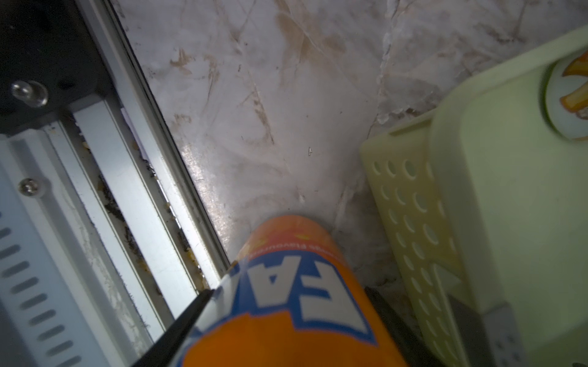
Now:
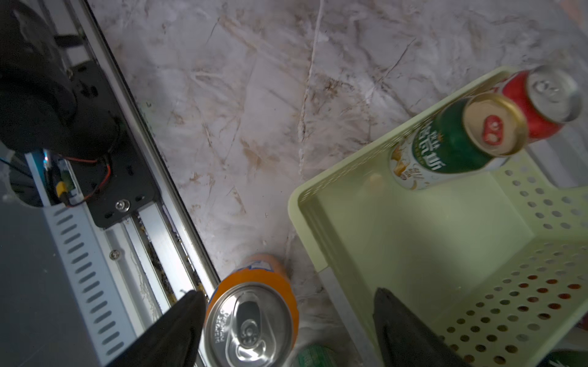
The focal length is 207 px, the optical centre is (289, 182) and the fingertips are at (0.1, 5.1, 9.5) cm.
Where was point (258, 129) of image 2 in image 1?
out of view
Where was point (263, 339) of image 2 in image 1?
out of view
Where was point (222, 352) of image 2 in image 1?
out of view
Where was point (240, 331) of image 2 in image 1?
out of view
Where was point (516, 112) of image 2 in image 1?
out of view
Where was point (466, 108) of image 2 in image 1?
out of view
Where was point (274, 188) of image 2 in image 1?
[329, 104]
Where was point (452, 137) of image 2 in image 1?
out of view
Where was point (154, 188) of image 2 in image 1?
[99, 69]
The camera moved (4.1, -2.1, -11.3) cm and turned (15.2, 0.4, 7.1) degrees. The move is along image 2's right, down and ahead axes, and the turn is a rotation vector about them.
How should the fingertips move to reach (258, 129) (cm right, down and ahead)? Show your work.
Same point in image 1: out of view, so can't triangulate
Estimated depth ≈ 27.8 cm
Right of the camera ≈ -4.2 cm
Down from the camera ≈ -6.7 cm
From the fingertips = (right, down, depth) - fingertips = (-4.2, -6.7, 27.8) - (0.1, 5.1, 9.5) = (-4.3, -11.8, 18.3) cm
Between the fingers? no
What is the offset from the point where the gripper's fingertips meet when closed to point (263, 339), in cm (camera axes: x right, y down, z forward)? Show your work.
Same point in image 1: out of view, so can't triangulate
Estimated depth ≈ 12.5 cm
Right of the camera ≈ -1.6 cm
Down from the camera ≈ 8.9 cm
From the fingertips = (right, down, depth) - fingertips = (-1.6, 8.9, 12.5) - (0.1, 5.1, 9.5) = (-1.7, 3.8, 3.0) cm
Between the fingers? no
